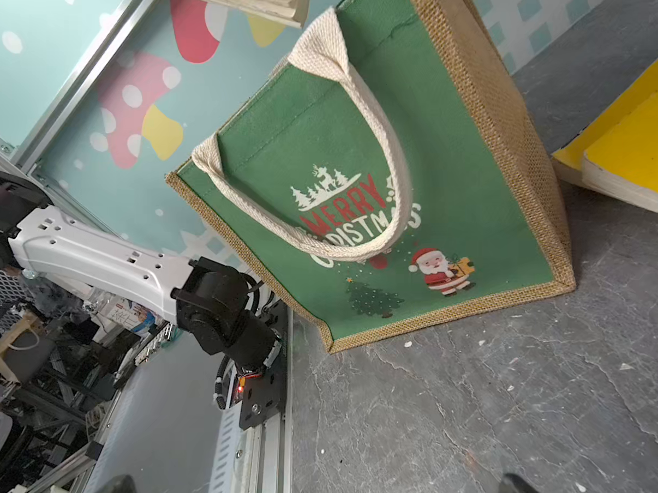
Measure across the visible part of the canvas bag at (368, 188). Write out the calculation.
Actual size ~ 24.3 cm
Edges: (296, 45), (436, 323)
Size in pixels = sqrt((436 - 296)**2 + (323 - 45)**2) = 311 px
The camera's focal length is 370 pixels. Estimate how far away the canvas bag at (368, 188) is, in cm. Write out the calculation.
Distance = focal length * actual size / size in pixels = 370 * 24.3 / 311 = 28.9 cm
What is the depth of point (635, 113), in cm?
26.9
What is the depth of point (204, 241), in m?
0.748
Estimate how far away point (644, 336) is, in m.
0.228
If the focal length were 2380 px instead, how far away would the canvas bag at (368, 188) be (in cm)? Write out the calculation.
Distance = focal length * actual size / size in pixels = 2380 * 24.3 / 311 = 186.0 cm
